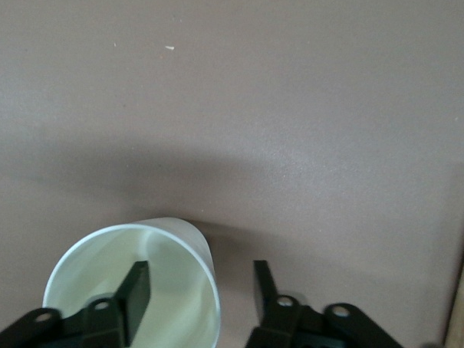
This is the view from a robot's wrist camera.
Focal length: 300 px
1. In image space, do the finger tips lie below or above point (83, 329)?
above
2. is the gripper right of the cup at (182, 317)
yes
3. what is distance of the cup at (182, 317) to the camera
approx. 18.3 centimetres
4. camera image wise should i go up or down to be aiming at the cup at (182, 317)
down
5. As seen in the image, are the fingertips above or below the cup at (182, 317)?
above
